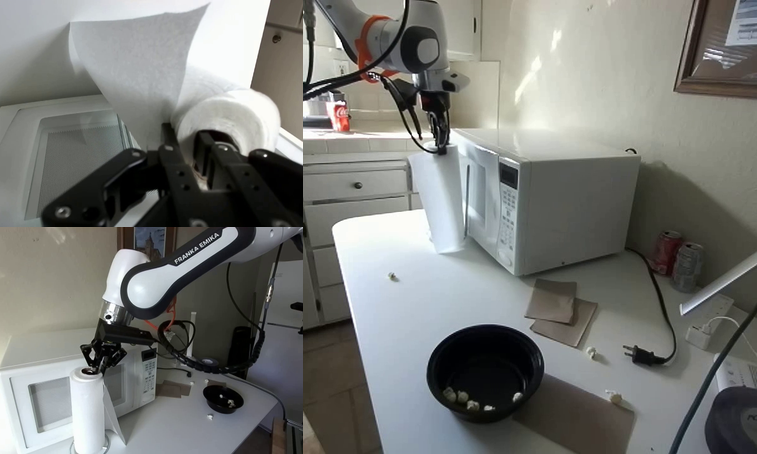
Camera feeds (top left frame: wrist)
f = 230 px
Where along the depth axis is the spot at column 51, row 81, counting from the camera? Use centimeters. 39.5 cm
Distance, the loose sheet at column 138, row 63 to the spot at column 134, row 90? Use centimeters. 2.4 cm
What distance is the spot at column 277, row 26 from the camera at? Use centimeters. 86.3 cm
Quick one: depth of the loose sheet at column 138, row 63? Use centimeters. 19.2 cm
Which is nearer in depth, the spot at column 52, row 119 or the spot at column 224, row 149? the spot at column 224, row 149
